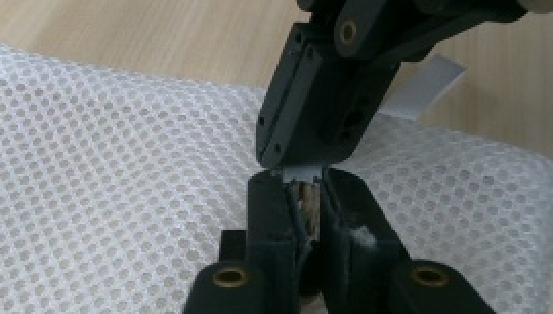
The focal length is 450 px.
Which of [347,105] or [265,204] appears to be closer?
[265,204]

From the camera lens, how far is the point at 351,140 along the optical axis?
0.12 m

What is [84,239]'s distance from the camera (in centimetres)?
12.1

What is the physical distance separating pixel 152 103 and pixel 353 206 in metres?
0.09

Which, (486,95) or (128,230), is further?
(486,95)

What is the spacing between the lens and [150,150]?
133 mm

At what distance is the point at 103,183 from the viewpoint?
128 millimetres

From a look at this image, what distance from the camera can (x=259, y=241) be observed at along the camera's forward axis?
0.07 m

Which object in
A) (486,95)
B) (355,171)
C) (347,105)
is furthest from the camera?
(486,95)

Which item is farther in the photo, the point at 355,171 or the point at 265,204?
the point at 355,171

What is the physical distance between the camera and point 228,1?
0.17 m

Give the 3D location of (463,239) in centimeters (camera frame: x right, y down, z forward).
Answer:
(5.0, 2.2, 11.8)

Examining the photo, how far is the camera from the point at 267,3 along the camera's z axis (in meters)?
0.17

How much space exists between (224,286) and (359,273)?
0.02 m

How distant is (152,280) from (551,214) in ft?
0.36

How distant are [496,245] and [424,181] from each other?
0.02 meters

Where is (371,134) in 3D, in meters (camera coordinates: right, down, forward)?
(0.028, -0.007, 0.133)

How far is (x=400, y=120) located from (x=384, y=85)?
0.03m

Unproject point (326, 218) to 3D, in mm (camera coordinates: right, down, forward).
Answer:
(9, 12, 84)

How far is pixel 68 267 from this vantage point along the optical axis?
0.381 ft

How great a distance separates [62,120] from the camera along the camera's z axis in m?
0.14

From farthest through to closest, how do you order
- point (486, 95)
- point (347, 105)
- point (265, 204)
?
1. point (486, 95)
2. point (347, 105)
3. point (265, 204)
